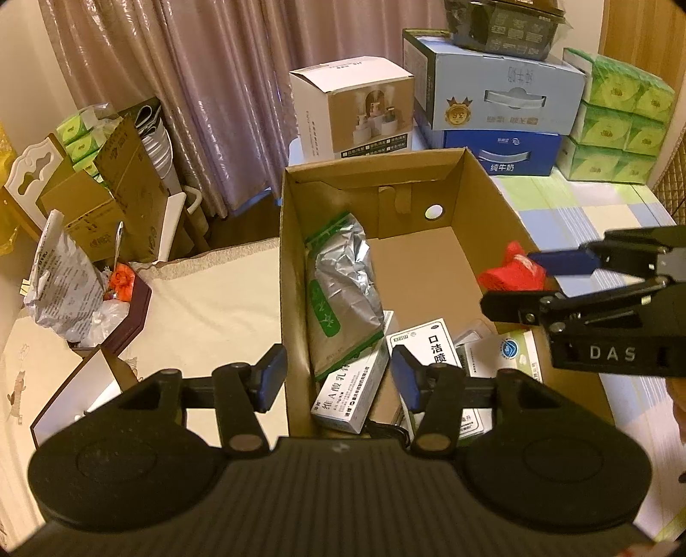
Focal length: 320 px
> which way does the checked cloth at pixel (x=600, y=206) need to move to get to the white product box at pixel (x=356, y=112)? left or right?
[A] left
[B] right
A
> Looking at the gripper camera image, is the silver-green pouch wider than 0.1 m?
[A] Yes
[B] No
B
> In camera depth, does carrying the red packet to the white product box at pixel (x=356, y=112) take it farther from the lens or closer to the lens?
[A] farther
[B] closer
A
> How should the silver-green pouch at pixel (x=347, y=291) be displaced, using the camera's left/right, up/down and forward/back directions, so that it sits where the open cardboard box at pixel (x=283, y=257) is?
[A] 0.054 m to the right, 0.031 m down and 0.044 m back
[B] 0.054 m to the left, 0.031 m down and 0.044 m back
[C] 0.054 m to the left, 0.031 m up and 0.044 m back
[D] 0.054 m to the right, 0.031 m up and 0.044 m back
C
